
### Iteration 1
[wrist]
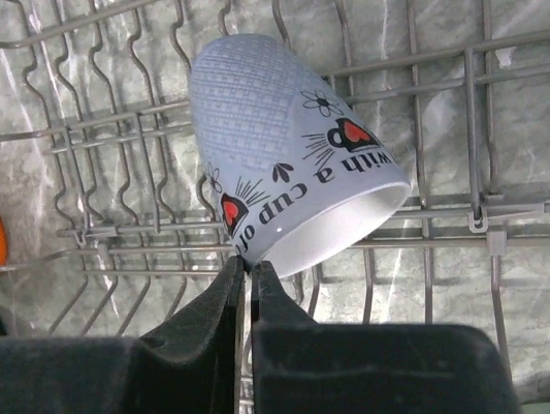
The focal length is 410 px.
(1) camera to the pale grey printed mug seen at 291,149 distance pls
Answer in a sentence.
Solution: In camera coordinates, the pale grey printed mug seen at 291,149 has a depth of 5.4in.
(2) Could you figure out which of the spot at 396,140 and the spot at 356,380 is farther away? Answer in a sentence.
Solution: Between the spot at 396,140 and the spot at 356,380, the greater distance from the camera belongs to the spot at 396,140.
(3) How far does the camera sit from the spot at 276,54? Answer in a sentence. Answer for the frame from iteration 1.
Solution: Measured from the camera, the spot at 276,54 is 6.3in away.

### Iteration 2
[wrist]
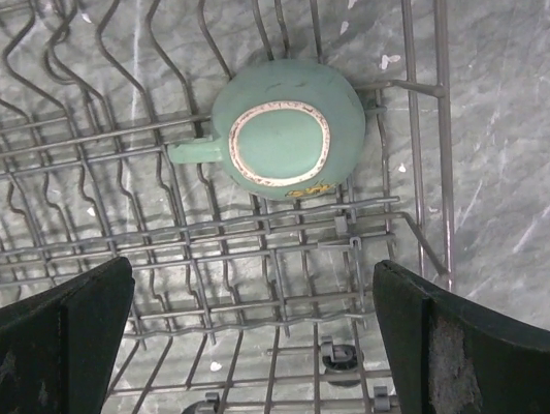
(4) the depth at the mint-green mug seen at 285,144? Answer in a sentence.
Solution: From the viewpoint of this photo, the mint-green mug seen at 285,144 is 7.8in away.
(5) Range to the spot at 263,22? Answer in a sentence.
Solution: In camera coordinates, the spot at 263,22 has a depth of 9.8in.
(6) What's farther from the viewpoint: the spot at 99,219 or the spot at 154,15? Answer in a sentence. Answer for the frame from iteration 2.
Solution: Measured from the camera, the farther of the spot at 99,219 and the spot at 154,15 is the spot at 99,219.
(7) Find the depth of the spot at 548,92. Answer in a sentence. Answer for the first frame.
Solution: Looking through the camera, the spot at 548,92 is about 6.7in away.
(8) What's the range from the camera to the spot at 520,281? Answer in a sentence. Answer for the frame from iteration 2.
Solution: Measured from the camera, the spot at 520,281 is 11.2in away.
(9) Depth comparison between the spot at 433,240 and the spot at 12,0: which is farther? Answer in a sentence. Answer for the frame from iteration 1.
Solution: Between the spot at 433,240 and the spot at 12,0, the object deeper in the scene is the spot at 12,0.
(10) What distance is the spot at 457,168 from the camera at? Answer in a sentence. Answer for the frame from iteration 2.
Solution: From where the picture was taken, the spot at 457,168 is about 10.4in away.
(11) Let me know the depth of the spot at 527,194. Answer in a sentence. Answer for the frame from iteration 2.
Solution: The z-distance from the camera to the spot at 527,194 is 10.5in.
